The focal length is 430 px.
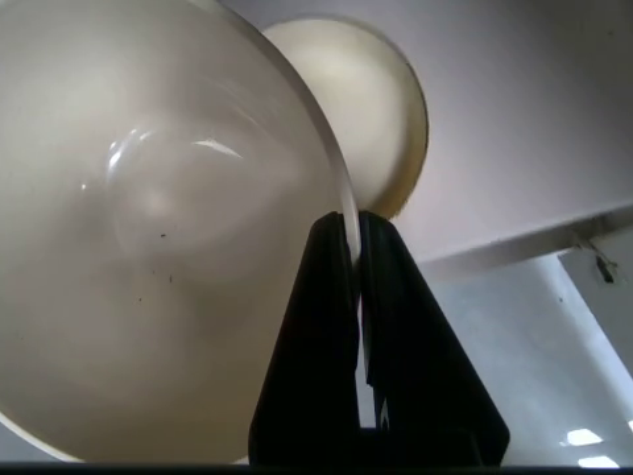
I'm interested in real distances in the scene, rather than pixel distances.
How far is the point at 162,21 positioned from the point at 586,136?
8.55 inches

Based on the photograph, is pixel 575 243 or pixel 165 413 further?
pixel 575 243

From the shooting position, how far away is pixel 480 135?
24.9 cm

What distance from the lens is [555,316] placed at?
1.869ft

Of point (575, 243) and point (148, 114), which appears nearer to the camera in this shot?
point (148, 114)

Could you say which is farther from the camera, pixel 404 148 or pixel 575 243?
pixel 575 243

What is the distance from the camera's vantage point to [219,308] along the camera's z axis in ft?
0.620

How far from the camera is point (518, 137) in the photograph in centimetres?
24.2

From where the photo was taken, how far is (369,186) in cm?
26.6

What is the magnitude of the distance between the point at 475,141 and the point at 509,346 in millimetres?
426

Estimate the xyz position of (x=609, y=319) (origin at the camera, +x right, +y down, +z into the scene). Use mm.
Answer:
(296, 83, 428)

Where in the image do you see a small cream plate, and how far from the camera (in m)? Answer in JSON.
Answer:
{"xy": [381, 98], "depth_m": 0.270}

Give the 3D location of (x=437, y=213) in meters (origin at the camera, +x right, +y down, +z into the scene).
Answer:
(0.071, -0.014, 0.252)

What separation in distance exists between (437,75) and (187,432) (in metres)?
0.233

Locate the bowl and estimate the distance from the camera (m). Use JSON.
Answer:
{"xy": [98, 226], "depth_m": 0.193}

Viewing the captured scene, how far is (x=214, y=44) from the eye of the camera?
0.480 feet

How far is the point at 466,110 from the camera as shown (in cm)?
25.3

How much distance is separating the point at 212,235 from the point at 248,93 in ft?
0.209

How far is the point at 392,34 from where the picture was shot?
272 millimetres
